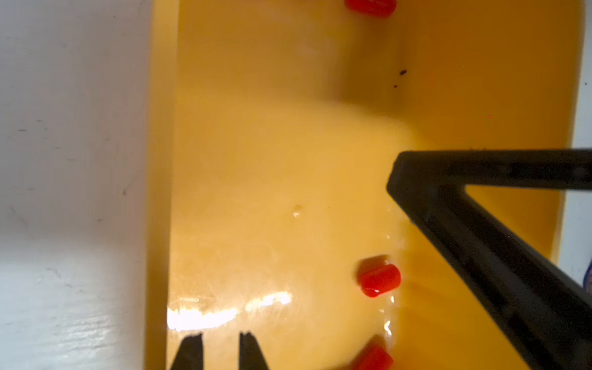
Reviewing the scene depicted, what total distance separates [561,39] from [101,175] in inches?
7.10

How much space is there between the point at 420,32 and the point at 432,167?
0.269 ft

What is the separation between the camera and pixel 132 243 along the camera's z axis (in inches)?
5.09

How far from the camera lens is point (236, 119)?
0.463 feet

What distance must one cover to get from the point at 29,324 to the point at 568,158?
0.17 metres

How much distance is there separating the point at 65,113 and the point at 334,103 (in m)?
0.12

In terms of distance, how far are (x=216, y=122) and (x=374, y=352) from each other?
15.2cm

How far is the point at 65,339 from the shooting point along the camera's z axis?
121 millimetres

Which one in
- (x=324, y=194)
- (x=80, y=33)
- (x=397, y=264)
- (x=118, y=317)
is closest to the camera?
(x=80, y=33)

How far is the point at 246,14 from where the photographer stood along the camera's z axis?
13.6 cm

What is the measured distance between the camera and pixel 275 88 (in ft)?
0.49

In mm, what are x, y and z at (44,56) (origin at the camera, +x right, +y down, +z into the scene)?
(-88, -42, 101)

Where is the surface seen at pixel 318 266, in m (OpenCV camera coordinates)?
(0.009, 0.038, 0.179)

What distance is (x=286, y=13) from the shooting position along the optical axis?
14.6cm

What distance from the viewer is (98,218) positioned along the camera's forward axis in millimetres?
120

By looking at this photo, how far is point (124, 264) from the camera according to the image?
129 millimetres

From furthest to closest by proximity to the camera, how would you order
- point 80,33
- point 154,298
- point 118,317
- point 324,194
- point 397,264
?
point 397,264
point 324,194
point 118,317
point 80,33
point 154,298

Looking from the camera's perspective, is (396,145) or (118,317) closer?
(118,317)

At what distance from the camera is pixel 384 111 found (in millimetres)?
183

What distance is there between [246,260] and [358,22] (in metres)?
0.12

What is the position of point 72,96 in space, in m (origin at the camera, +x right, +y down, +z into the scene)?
(-0.082, -0.030, 0.108)

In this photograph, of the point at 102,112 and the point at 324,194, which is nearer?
the point at 102,112

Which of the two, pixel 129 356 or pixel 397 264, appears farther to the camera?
pixel 397 264
